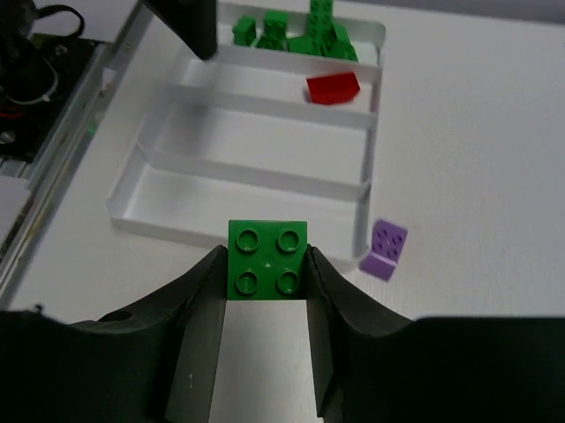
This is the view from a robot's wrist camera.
**Question:** If you read the image row by row starting at the bottom edge, which of the red lego at 336,88 or the green lego at 266,250 comes up first?
**Answer:** the green lego

**Question:** In a frame centered on the green lego at 266,250 with image x pointing right, is the x coordinate of the purple flower-printed lego at 389,237 negative or positive?
**Answer:** positive

**Question:** Reading the scene left to right like a line of text, which comes first, the green lego at 266,250 or the purple flower-printed lego at 389,237?
**Answer:** the green lego

**Question:** If a depth cutoff kept only the closer of the purple flower-printed lego at 389,237 and the green lego at 266,250, would the purple flower-printed lego at 389,237 be cut out?
**Answer:** yes

**Question:** First claim: the green lego at 266,250 is not nearer the camera than the red lego at 336,88. Second claim: the red lego at 336,88 is not nearer the camera than the green lego at 266,250. Which is mistaken, the second claim or the first claim?
**Answer:** the first claim

